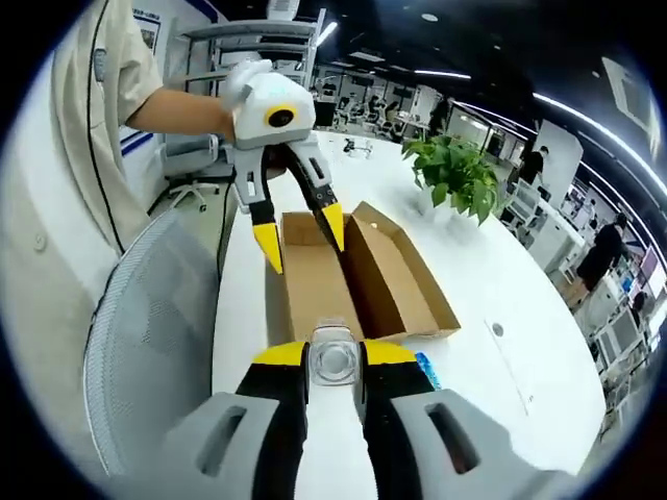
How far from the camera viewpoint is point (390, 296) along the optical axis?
0.324 m

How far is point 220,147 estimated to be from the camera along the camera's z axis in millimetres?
2033

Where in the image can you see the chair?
(147, 344)

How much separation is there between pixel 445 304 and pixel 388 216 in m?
0.371

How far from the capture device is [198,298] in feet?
1.075

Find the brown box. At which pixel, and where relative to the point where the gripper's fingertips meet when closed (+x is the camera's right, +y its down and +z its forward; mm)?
(360, 276), offset (38, 3, 291)

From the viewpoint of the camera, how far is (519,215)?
2282 millimetres

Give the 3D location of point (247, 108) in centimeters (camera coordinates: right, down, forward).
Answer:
(-7.2, -11.4, 14.6)

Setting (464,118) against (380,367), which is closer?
(380,367)

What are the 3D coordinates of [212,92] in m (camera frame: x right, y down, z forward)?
(-1.994, -2.521, 2.506)

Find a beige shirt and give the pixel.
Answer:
(88,151)

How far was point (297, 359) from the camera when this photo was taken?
3.44 inches

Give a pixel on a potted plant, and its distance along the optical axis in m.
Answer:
[459, 171], 0.544 m

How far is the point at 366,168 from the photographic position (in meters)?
1.016

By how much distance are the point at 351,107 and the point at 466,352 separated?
21.129ft

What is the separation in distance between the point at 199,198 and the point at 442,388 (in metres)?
2.220

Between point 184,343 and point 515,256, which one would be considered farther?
point 515,256

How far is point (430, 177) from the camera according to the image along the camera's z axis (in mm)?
609

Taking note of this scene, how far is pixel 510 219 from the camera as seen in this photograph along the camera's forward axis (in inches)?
104.12

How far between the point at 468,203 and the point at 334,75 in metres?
6.532

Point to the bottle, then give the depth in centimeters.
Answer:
(334, 360), 10.9 centimeters

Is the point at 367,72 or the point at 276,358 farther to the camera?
the point at 367,72

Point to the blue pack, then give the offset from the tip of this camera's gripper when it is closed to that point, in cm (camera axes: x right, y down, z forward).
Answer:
[427,364], offset (13.4, 12.8, 15.7)
